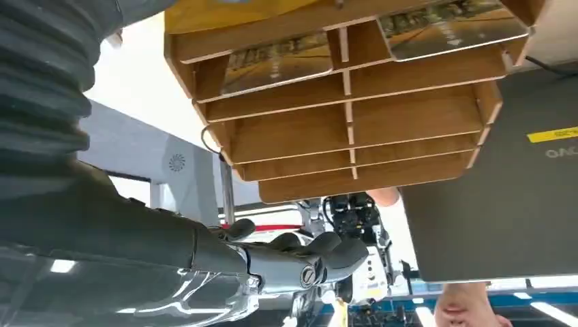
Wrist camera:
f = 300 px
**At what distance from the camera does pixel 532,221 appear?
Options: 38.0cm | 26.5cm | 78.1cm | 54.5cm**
26.5cm

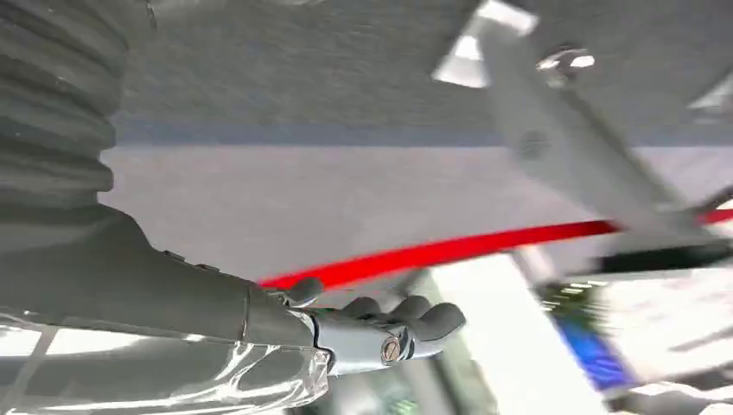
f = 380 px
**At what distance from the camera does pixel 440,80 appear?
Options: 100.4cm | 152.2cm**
152.2cm

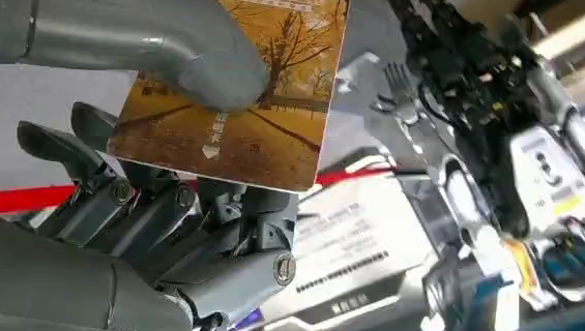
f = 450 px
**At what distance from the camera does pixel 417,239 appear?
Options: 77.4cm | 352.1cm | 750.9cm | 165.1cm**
750.9cm

